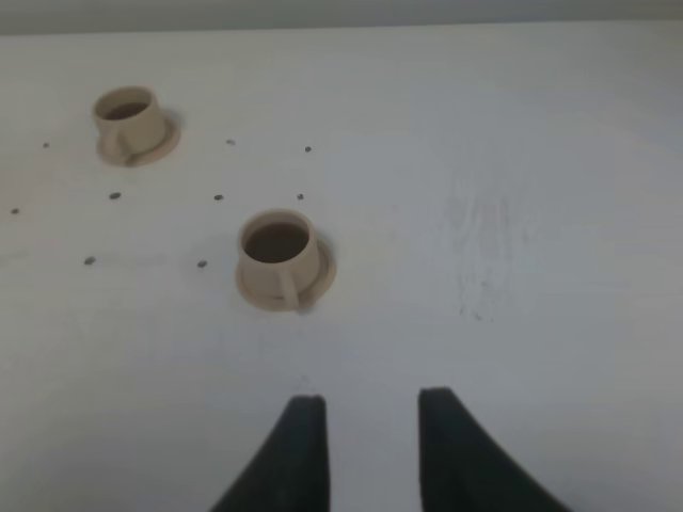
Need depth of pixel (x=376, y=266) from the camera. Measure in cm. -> 46.8 centimeters
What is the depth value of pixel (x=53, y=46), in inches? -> 29.3 inches
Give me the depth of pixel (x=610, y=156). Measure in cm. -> 53.1 centimeters
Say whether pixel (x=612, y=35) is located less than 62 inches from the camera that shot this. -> Yep
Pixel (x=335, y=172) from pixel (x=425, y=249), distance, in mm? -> 118 millimeters
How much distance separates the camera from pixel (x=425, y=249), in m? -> 0.477 meters
